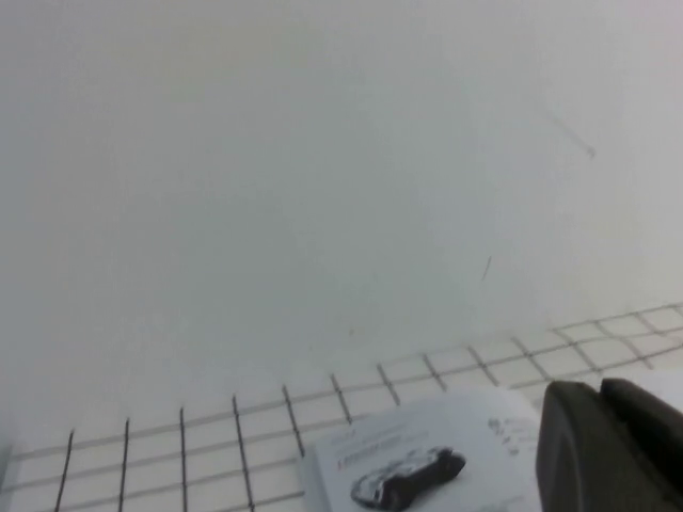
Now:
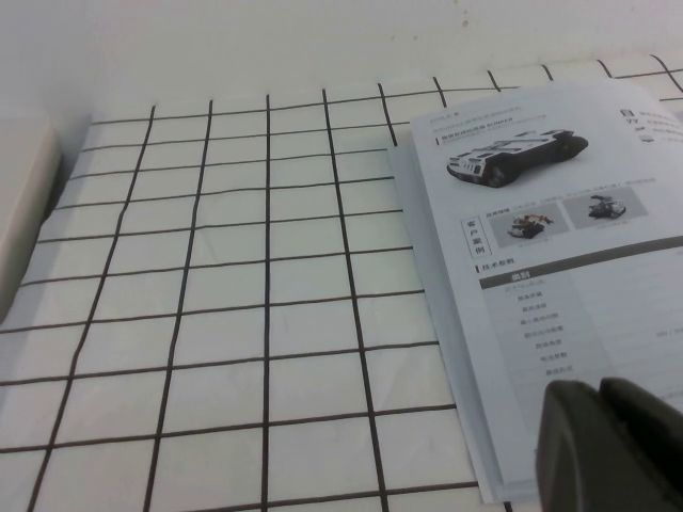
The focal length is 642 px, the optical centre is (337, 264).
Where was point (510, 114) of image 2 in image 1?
[399, 428]
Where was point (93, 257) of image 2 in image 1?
out of view
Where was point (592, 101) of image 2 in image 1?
[465, 412]
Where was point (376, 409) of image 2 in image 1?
out of view
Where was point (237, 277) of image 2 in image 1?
out of view
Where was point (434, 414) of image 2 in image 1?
out of view
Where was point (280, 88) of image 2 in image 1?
[193, 400]
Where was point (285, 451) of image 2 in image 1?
out of view
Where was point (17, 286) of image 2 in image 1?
out of view
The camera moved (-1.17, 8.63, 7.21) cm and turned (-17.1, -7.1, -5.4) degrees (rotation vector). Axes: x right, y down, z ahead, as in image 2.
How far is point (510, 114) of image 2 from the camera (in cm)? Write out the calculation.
Match in image 1: (399, 428)
Lens distortion: small
Without the rotation = (399, 428) rotated by (17.1, 7.1, 5.4) degrees = (471, 243)
Shift in y = 243 − 114 = 129 px
Pixels from centre = 243 − 264 = -21 px
Depth = (focal length × move down − pixels from centre × move ahead) / shift = (642 × 8.63 − (-21) × 7.21) / 129 = (5540.46 − (-151.41)) / 129 = 5691.87 / 129 = 44.1 cm
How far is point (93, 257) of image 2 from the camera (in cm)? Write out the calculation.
Match in image 1: out of view, so can't triangulate
Depth ≈ 41.7 cm
